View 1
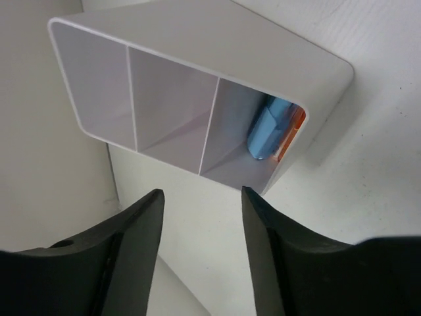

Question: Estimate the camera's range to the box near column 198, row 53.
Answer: roughly 14.7 centimetres

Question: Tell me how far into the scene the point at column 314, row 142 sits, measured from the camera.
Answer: roughly 22.4 centimetres

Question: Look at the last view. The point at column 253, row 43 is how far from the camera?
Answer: roughly 16.7 centimetres

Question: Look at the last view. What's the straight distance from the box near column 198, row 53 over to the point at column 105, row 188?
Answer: roughly 73.1 centimetres

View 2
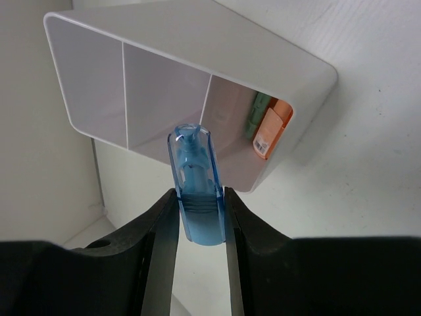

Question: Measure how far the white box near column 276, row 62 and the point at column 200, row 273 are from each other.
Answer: roughly 49.1 centimetres

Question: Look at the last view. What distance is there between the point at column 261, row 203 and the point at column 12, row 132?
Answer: roughly 45.3 centimetres

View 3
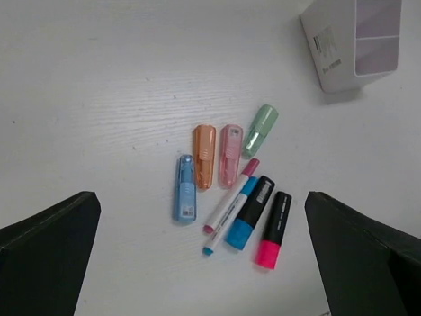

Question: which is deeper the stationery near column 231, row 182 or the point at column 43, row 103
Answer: the stationery near column 231, row 182

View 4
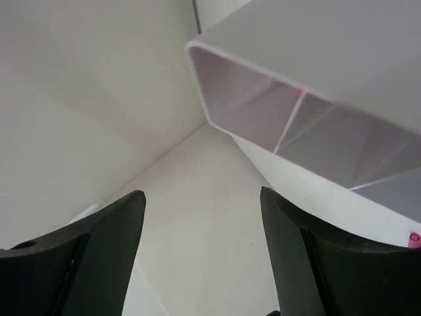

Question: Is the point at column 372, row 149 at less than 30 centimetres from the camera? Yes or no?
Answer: yes

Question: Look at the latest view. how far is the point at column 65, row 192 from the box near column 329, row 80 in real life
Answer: roughly 75.3 centimetres

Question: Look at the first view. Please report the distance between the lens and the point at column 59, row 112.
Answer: roughly 49.5 centimetres

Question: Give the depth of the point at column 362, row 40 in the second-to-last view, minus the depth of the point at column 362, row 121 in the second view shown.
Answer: 33.6 centimetres

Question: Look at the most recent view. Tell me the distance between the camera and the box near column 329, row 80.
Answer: roughly 9.4 centimetres

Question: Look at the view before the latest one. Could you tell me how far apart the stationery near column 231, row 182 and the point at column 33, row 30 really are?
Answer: roughly 30.7 centimetres

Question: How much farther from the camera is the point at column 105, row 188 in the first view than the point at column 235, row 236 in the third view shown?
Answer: 34.0 centimetres

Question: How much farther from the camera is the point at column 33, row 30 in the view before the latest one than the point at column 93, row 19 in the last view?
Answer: 6.9 centimetres

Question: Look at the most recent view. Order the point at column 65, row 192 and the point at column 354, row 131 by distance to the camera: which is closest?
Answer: the point at column 354, row 131

